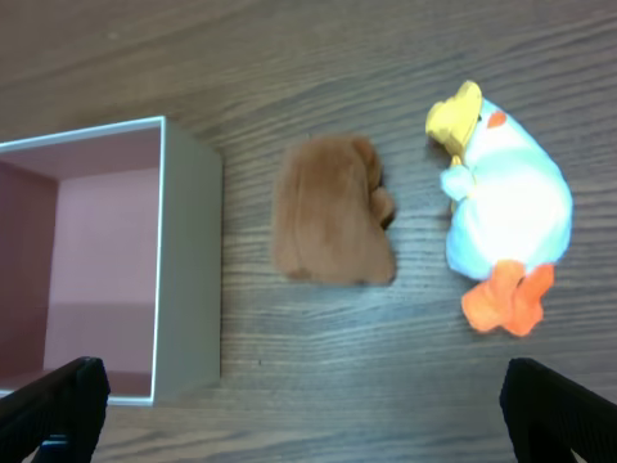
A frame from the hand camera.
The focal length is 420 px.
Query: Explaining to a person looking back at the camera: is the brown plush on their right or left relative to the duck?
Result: right
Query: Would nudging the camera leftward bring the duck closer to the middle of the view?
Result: no
